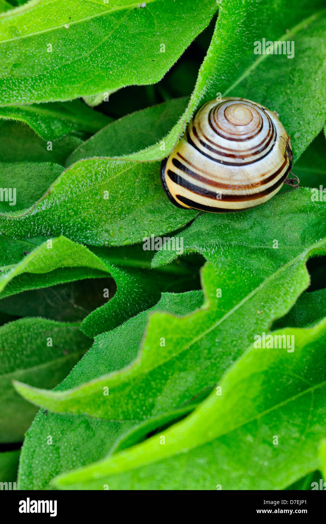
**What depth would a depth sensor at the camera report for the green leaf at (85, 428)?**
~9.2 cm

**What's the distance from my viewpoint to the snail shell at (227, 158)?**
~10.0 cm

**Find the real distance, not the image one, between the green leaf at (85, 428) and the snail shell at (227, 158).**
~4.6 cm

**Estimate depth: the surface at (254, 302).**
~9.2 cm

